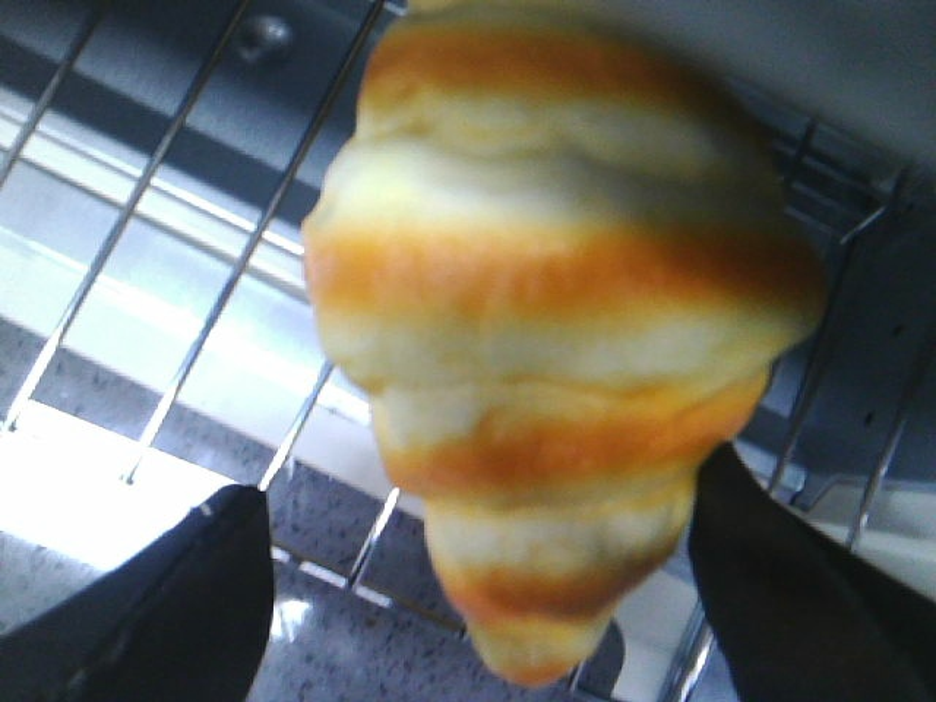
The distance between the lens and the bread located at x=563, y=278 is 9.1 cm.
Compared with the fingertips, the bread located at x=563, y=278 sits off to the side by 1.0 cm right.
In the end effector frame, the vertical misalignment between the approach axis and the bread located at x=563, y=278 is 4.5 cm up.
